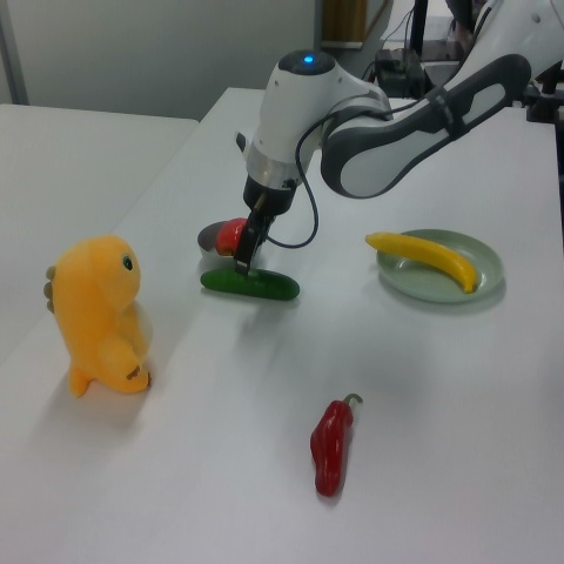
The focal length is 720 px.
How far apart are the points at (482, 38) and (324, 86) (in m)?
0.19
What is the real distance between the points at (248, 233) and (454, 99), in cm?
33.7
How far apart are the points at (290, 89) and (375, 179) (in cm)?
15.5
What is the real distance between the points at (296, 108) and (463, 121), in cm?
20.2
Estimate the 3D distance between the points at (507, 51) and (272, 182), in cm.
33.2
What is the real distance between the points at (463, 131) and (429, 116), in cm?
5.0
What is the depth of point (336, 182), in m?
0.90
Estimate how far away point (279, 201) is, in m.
1.03
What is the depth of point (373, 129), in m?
0.87
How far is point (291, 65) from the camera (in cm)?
90.5
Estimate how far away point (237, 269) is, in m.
1.11
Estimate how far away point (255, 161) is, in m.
1.00
